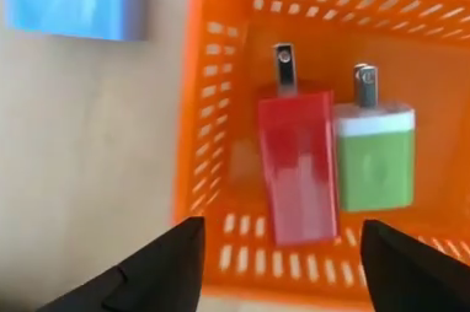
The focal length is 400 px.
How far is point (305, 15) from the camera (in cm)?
15.4
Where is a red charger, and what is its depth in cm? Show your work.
Pixel: (295, 165)
Edges: (294, 84), (301, 244)
Apparent size = √((301 - 294)² + (244 - 84)²) = 160 px
Physical size ≈ 6.0 cm
Distance from the camera = focal length · physical size / apparent size = 400 · 6.0 / 160 = 15.0 cm
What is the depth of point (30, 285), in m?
0.206
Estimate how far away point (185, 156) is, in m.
0.125
